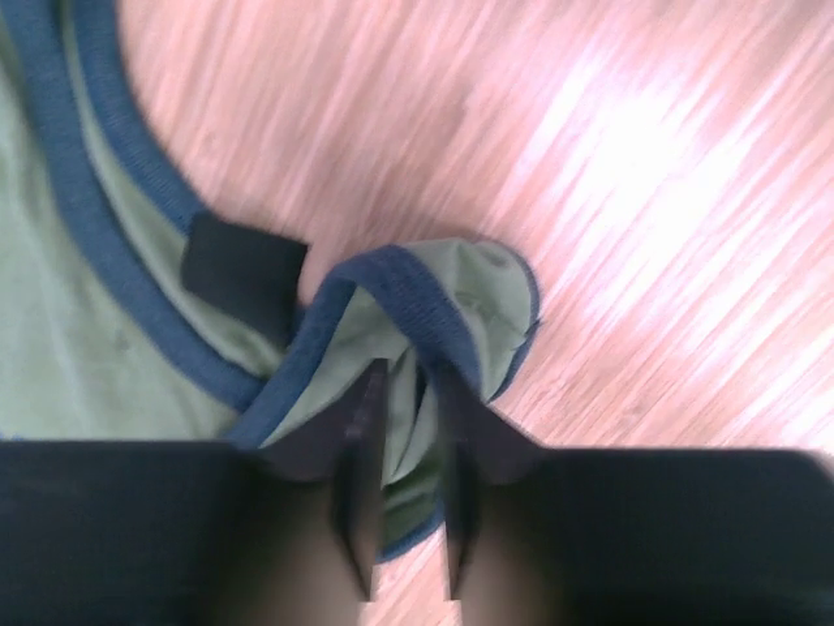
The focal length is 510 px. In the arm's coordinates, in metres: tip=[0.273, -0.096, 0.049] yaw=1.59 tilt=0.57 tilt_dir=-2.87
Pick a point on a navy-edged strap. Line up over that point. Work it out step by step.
Navy-edged strap: at (33, 25)
Going straight down, the gripper lands at: (422, 343)
Error right in the picture ≈ -0.126 m
Error up in the picture ≈ 0.099 m
Picture right, in the arm's axes = (cos(yaw), sin(yaw)) = (cos(1.59), sin(1.59)) = (-0.019, 1.000)
Picture up, in the arm's axes = (-sin(yaw), cos(yaw)) = (-1.000, -0.019)
Move = error right × picture right + error up × picture up = -0.126 × (-0.019, 1.000) + 0.099 × (-1.000, -0.019) = (-0.097, -0.128) m
Target = tip + move = (0.273, -0.096) + (-0.097, -0.128) = (0.176, -0.224) m
Length of the move = √((-0.097)² + (-0.128)²) = 0.161 m
Lined up to begin with (within 0.02 m)? 0.161 ≥ 0.02, so no
